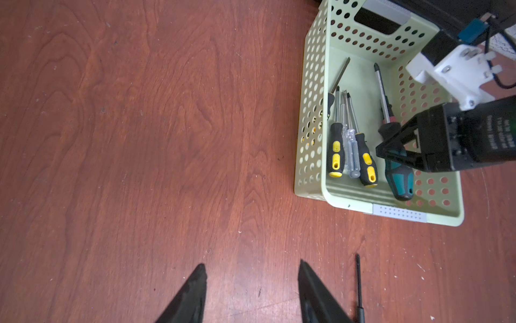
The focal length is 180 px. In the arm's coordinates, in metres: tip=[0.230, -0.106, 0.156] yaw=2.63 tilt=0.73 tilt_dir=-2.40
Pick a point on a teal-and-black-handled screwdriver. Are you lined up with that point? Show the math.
Teal-and-black-handled screwdriver: pixel (399, 178)
Where the gripper would land if lowered straight down: (224, 230)
Gap right in the picture: about 0.249 m
Gap up in the picture: about 0.065 m
Picture right, in the arm's axes = (cos(yaw), sin(yaw)) = (cos(2.63), sin(2.63)) = (-0.872, 0.490)
Picture up, in the arm's axes = (-sin(yaw), cos(yaw)) = (-0.490, -0.872)
Move = gap right * picture right + gap up * picture up = 0.249 * (-0.872, 0.490) + 0.065 * (-0.490, -0.872) = (-0.249, 0.065) m
Goal = tip + move = (0.230, -0.106) + (-0.249, 0.065) = (-0.019, -0.041) m
Distance to move = sqrt((-0.249)^2 + 0.065^2) = 0.257 m
Lined up (within 0.02 m)? 0.257 >= 0.02, so no
